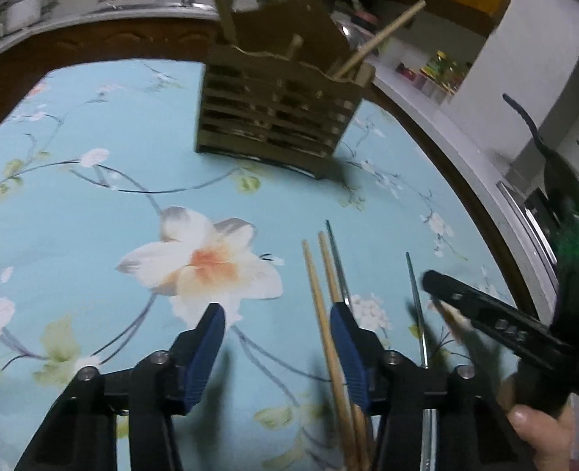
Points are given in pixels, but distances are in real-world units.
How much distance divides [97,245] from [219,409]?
0.461 feet

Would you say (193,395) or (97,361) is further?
(97,361)

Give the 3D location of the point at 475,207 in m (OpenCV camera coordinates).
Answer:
(0.371, -0.058, 0.420)

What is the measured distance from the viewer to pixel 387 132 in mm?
479

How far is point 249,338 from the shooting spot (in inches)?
6.20

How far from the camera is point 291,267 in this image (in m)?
0.203

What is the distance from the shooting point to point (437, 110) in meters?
0.717

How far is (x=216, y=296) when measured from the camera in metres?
0.167

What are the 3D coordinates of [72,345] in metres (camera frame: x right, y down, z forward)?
(-0.132, 0.067, 0.107)

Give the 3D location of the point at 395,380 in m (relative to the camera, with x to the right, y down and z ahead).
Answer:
(0.033, 0.044, 0.067)

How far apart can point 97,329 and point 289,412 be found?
13.0 centimetres

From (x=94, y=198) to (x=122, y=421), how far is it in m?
0.174

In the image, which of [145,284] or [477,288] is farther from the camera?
[477,288]

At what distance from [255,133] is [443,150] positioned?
45.2 cm

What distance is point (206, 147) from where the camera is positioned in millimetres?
253

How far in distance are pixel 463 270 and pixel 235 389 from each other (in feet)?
1.007

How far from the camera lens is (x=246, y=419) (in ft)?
0.407

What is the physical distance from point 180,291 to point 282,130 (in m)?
0.176

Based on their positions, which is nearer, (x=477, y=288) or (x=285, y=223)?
(x=285, y=223)

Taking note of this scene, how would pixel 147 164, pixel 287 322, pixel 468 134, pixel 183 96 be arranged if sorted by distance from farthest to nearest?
1. pixel 468 134
2. pixel 183 96
3. pixel 147 164
4. pixel 287 322

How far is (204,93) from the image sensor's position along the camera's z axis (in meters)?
0.204

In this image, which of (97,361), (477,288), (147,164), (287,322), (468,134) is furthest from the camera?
(468,134)

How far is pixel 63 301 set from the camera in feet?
0.393
